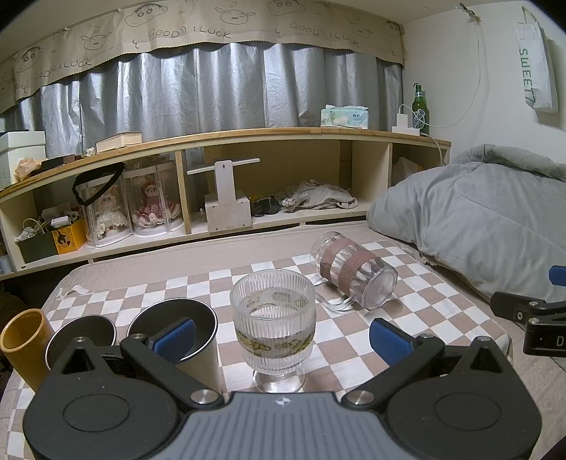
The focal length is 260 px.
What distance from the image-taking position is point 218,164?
66.3 cm

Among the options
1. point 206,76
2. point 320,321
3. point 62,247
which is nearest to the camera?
point 320,321

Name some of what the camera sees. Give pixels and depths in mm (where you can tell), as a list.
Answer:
- wooden shelf (247, 176): 948 mm
- ribbed stemmed glass (274, 324)
- checkered cloth (442, 314): 337 mm
- yellow cup (23, 343)

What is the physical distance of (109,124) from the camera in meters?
0.762

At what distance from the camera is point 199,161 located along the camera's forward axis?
897 millimetres

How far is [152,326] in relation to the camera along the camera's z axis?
22.5cm

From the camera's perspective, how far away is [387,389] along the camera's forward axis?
0.205 ft

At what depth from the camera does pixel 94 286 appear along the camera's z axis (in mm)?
517

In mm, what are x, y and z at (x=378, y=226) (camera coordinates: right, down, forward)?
(295, -95, 769)

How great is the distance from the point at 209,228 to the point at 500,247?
736mm

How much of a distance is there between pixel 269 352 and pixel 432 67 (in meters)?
1.284

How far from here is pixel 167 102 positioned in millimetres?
796

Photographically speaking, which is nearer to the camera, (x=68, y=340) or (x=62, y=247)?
(x=68, y=340)

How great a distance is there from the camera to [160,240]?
70.2cm

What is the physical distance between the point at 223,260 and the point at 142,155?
1.206 feet

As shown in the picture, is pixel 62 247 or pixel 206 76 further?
pixel 206 76

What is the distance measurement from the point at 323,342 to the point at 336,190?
719 mm

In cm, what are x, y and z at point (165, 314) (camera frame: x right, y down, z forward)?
(-11.3, 5.5, 23.4)
